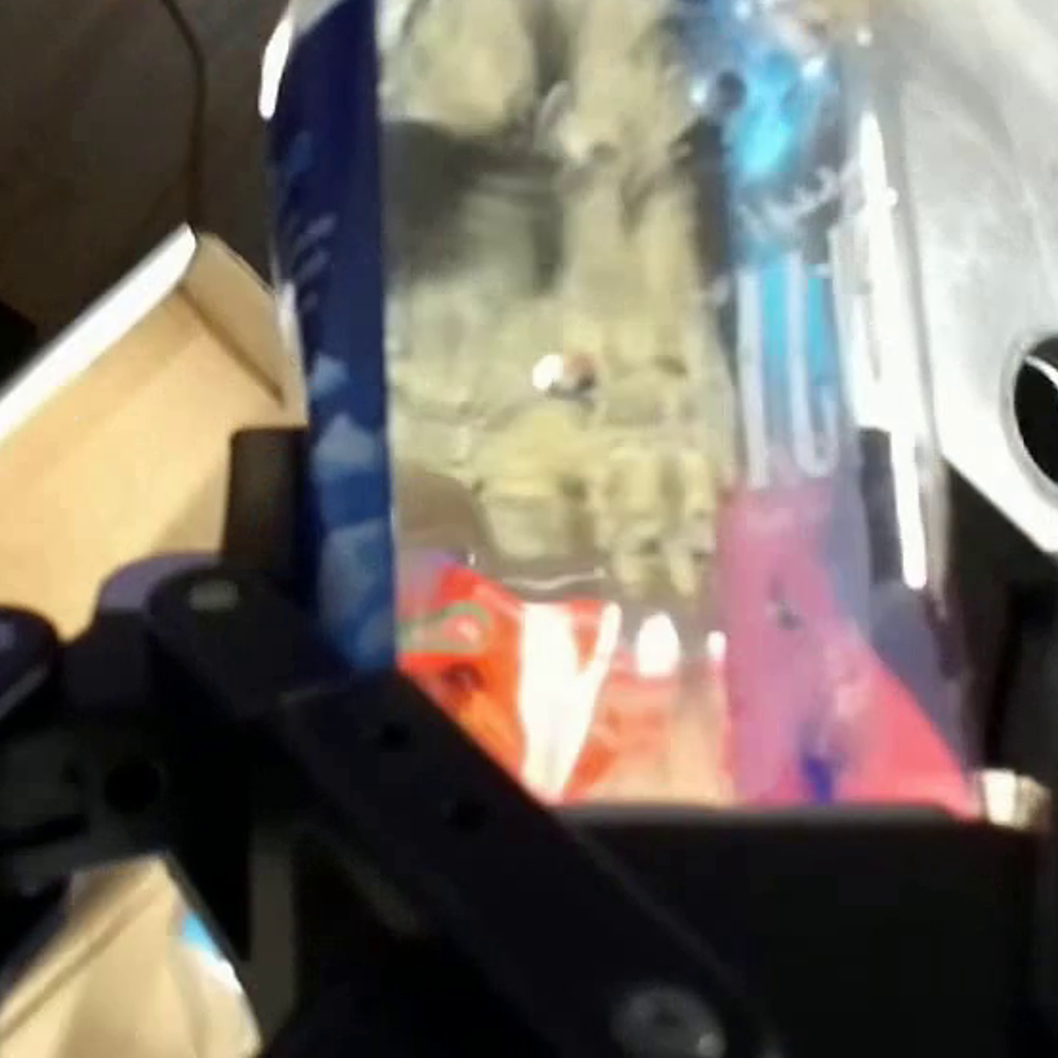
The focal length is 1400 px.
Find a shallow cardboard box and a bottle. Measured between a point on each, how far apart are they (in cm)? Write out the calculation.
Shallow cardboard box: pixel (67, 487), depth ≈ 40.9 cm
Bottle: pixel (594, 268), depth ≈ 13.7 cm
Offset across the image ≈ 11.1 cm
Depth offset = 40.9 - 13.7 = 27.2 cm
Distance = √(offset across the image² + depth offset²) = √(11.1² + 27.2²) = 29.4 cm
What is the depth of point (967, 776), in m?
0.130
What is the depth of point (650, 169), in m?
0.140
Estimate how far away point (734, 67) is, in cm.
14.1
